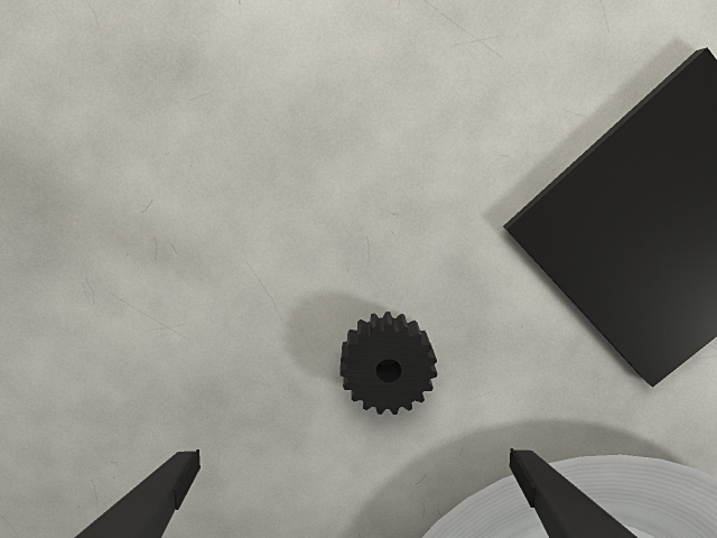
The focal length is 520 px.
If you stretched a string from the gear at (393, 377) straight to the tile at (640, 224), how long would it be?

117 mm

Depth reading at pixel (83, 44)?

197 mm

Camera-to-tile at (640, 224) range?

208 mm

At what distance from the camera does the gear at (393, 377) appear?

217 mm

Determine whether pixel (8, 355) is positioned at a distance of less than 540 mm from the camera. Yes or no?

yes

